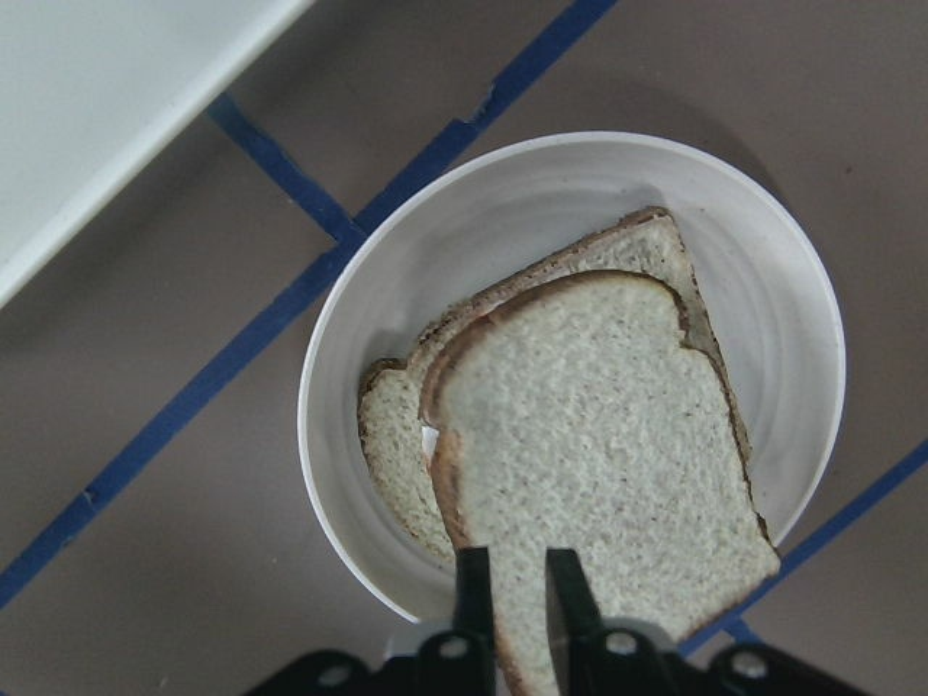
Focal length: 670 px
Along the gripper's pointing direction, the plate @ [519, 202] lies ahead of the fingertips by 3 in.
